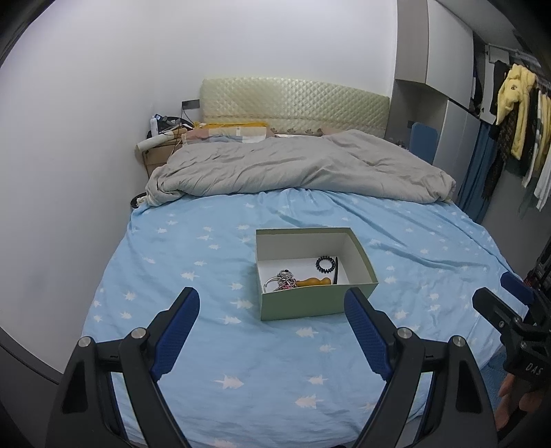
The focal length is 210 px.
- How far are the crumpled grey duvet at pixel x=296, y=165 and the pale green open box at pixel x=310, y=305 from each other?
- 63.5 centimetres
- please estimate depth for the pale green open box at pixel x=310, y=305
- 41.0 centimetres
- What's the camera depth reading for point x=227, y=274?
- 52.6 centimetres
